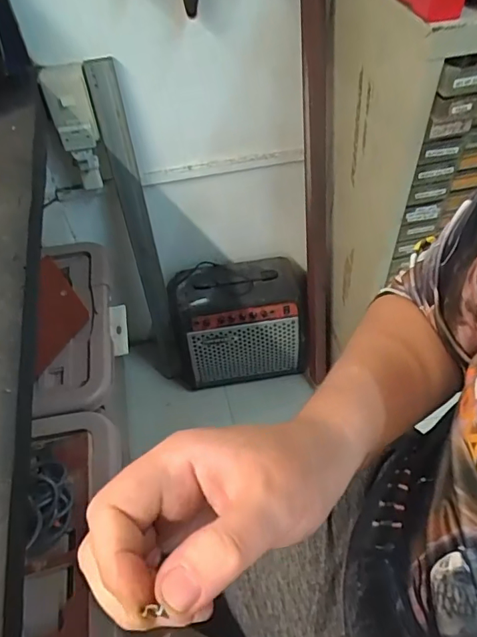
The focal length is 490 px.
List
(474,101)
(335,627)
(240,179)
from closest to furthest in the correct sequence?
(335,627) < (474,101) < (240,179)

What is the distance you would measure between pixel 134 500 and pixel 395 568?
0.217 metres

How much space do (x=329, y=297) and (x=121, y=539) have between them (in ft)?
3.286

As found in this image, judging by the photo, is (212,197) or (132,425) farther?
(132,425)

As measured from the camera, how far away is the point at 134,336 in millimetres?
1331

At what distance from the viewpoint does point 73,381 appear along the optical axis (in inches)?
33.97

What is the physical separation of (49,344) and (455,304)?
2.565ft

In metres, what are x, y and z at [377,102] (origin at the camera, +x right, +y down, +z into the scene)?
(0.223, -0.347, 0.781)

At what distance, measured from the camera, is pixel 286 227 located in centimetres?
121.4

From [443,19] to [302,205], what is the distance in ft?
1.949

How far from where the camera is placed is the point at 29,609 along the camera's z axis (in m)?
0.622

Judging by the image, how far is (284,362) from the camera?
1.269m

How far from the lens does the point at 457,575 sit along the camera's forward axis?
0.294 metres

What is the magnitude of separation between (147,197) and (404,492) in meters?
0.823

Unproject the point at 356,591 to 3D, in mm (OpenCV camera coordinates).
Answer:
(89, 205, 366)

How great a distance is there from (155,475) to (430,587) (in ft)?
0.651

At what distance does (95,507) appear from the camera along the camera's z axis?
0.216 metres

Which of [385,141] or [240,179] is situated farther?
[240,179]

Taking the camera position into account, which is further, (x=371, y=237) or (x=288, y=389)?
(x=288, y=389)

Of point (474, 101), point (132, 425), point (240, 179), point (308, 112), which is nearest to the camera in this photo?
point (474, 101)

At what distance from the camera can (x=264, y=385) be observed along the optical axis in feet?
4.304

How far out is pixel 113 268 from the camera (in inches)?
44.97

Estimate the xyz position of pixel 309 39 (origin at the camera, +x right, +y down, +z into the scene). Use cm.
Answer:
(13.6, -53.2, 92.8)
